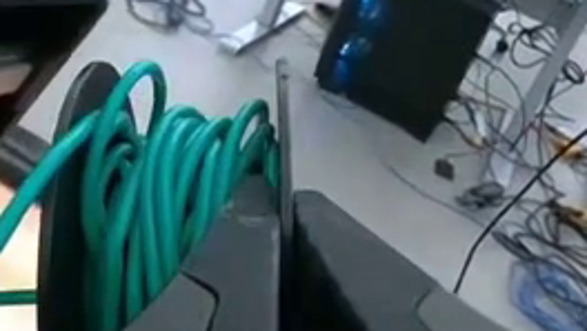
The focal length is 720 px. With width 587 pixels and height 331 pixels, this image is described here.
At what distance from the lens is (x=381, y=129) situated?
97.91 inches

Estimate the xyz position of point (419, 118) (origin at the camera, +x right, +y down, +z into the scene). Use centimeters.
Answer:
(42.4, -16.6, 253.7)

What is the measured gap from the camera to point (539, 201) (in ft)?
8.021

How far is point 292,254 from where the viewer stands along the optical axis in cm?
9.1

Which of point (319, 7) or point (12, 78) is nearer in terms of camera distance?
point (12, 78)

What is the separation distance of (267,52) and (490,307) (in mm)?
1232

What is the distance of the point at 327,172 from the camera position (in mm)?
2141

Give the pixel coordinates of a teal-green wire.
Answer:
[172, 189]

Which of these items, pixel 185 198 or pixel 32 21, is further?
pixel 32 21

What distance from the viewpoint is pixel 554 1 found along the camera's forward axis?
7.853 feet

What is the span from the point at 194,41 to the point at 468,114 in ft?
3.361

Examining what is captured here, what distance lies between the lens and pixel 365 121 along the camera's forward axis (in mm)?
2488

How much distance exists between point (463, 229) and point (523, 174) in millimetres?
500

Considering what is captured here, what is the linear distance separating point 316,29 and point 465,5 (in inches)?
32.17

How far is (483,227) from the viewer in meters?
2.202

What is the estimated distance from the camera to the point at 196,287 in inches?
2.85

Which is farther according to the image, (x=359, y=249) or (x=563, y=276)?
(x=563, y=276)

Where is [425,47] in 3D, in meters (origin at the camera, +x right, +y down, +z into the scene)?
(0.430, -0.393, 2.413)
